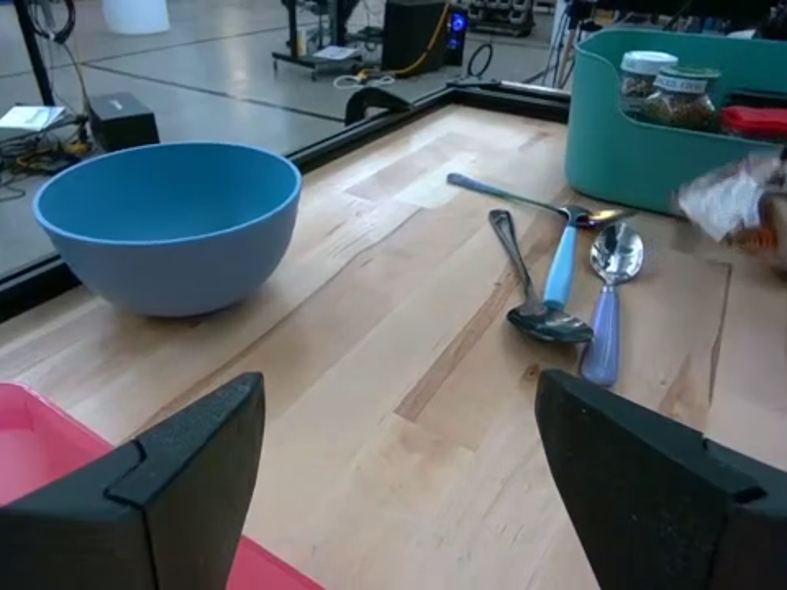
[request] Give the lateral move that would center the gripper on the blue bowl located at (166,218). Tell me briefly.
[reply] Looks like 5.7 inches to the left.
[request] Give the lateral move that would center the gripper on the small jar located at (676,107). Tell me briefly.
[reply] Looks like 9.6 inches to the right.
[request] Along the direction of approach, how far does the small jar located at (676,107) lie ahead of the tips? Tell me briefly.
[reply] Roughly 13.9 inches.
[request] Along the tool's pointing axis, how far past the tip is the blue bowl located at (166,218)? Tell me briefly.
[reply] Roughly 10.7 inches ahead of the tips.
[request] In the gripper's frame of reference, is the small jar located at (676,107) up or down from the jaws' axis, and how much? Tell me briefly.
[reply] Estimate: 2.2 inches up.
